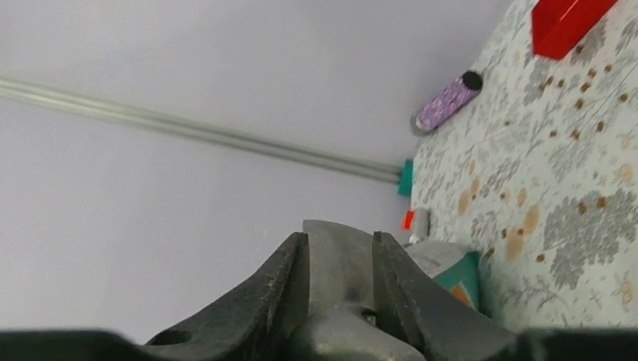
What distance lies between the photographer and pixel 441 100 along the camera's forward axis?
2.730 ft

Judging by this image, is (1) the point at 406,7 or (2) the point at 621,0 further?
(1) the point at 406,7

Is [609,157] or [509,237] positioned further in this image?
[509,237]

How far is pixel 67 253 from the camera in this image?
0.923m

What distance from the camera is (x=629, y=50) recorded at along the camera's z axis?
42.6 cm

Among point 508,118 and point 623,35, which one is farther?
point 508,118

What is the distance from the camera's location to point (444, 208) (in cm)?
80.7

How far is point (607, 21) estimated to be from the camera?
467 mm

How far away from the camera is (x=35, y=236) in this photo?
36.48 inches

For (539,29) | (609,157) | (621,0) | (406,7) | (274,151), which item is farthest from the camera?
(274,151)

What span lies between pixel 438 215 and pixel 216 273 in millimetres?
429

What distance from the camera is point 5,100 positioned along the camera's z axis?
3.445 feet

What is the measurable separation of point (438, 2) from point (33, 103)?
0.834m

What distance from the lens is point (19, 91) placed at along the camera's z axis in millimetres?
1041

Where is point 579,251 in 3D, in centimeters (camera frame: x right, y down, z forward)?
(23.2, 6.3, 43.4)

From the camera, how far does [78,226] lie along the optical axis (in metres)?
0.951

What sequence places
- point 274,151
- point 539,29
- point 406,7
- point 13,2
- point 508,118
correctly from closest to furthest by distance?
point 539,29 → point 508,118 → point 406,7 → point 13,2 → point 274,151

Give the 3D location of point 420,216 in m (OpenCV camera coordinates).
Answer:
(0.176, 0.062, 0.864)

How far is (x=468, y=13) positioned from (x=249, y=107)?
46.5cm

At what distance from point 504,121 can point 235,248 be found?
22.47 inches

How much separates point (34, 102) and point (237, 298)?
3.692 ft

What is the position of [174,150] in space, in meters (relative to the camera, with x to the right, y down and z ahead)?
(-0.301, -0.063, 1.072)

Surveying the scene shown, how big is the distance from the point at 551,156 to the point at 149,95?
0.792 metres
